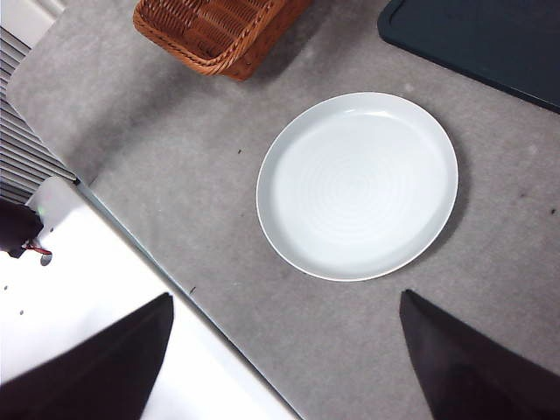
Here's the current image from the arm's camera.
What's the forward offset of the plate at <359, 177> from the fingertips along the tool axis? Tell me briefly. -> 25.6 cm from the fingertips.
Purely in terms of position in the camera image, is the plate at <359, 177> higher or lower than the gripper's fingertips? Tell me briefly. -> The plate at <359, 177> is higher in the camera image.
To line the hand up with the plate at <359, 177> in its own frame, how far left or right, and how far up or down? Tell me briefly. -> Move the gripper 6.8 cm right and 3.6 cm down.
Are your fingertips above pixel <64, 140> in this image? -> No.
